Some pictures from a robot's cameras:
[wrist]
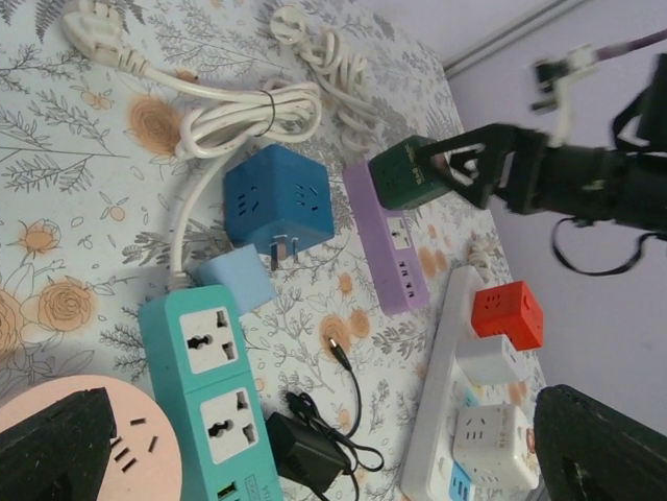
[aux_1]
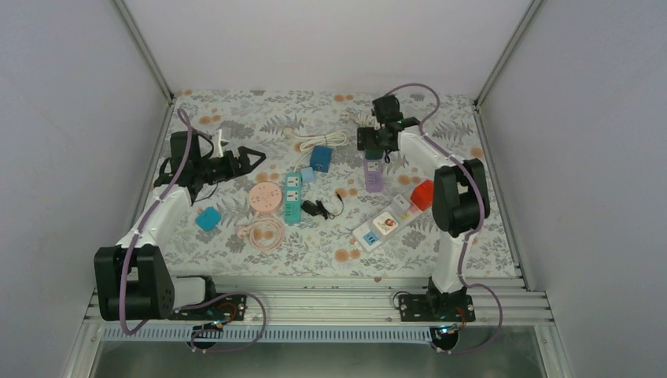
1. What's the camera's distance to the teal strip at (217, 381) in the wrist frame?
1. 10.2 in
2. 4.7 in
1.
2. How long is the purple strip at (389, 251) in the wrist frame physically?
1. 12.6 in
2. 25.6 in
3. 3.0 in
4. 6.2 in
4.
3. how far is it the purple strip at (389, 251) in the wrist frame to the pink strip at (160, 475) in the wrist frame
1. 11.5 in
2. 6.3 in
1.
